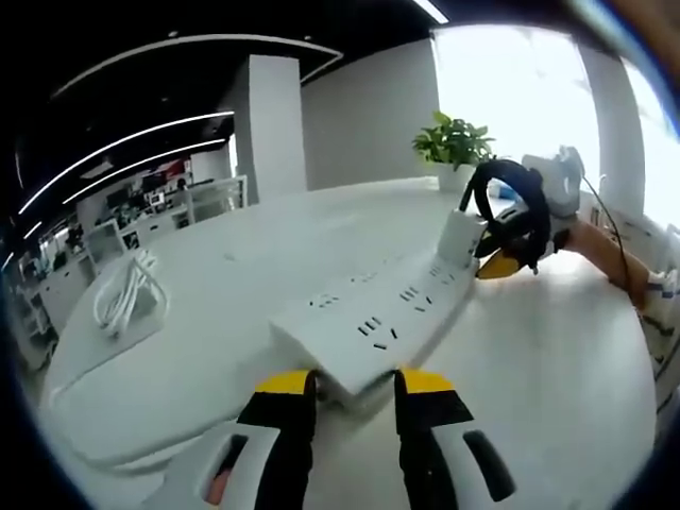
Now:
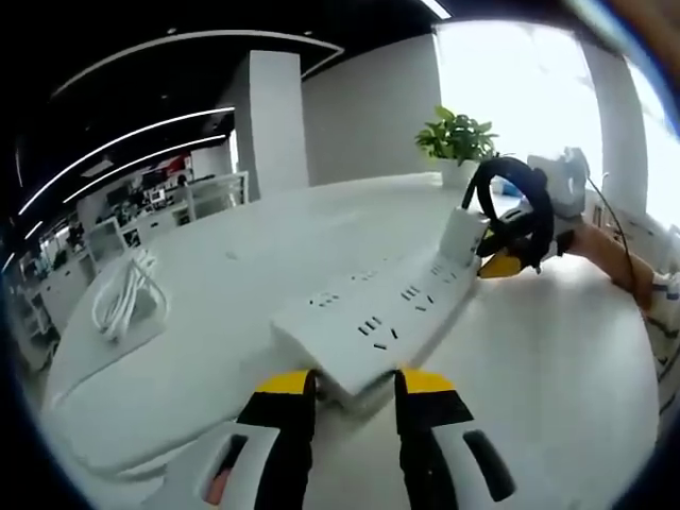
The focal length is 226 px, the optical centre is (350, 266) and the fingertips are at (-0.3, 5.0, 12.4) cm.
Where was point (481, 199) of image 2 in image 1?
[479, 201]
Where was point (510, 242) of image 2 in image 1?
[507, 243]
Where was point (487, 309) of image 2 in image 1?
[486, 310]
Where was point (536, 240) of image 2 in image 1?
[533, 240]
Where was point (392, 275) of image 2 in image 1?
[391, 277]
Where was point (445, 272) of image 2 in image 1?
[444, 274]
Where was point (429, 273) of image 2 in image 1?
[428, 274]
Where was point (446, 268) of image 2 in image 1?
[444, 269]
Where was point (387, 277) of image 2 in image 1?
[386, 279]
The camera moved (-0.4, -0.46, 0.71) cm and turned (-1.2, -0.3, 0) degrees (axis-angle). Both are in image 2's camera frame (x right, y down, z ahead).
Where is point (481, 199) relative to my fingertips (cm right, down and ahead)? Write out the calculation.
In image 1: (479, 201)
Lens distortion: too large to triangulate
Depth by eye: about 18.4 cm
Right of the camera: about 12.7 cm
Down from the camera: about -6.5 cm
From the fingertips = (right, down, depth) - fingertips = (12.7, -6.5, 18.4) - (-0.3, 5.0, 12.4) = (13.0, -11.5, 6.0) cm
Between the fingers? no
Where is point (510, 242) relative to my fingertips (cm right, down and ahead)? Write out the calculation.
In image 1: (507, 243)
Lens distortion: too large to triangulate
Depth by eye: about 19.4 cm
Right of the camera: about 16.9 cm
Down from the camera: about -2.5 cm
From the fingertips = (right, down, depth) - fingertips = (16.9, -2.5, 19.4) - (-0.3, 5.0, 12.4) = (17.2, -7.5, 7.0) cm
Between the fingers? no
